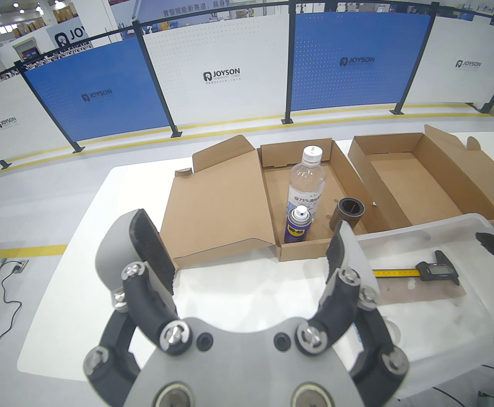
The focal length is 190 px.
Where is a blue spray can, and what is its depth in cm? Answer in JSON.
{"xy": [298, 226], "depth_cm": 32.3}
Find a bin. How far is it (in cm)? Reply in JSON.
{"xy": [425, 226], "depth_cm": 29.3}
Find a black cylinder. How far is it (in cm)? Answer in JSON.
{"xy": [347, 214], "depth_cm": 34.8}
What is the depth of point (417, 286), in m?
0.319
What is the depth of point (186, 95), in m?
2.152
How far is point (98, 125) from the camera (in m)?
2.355
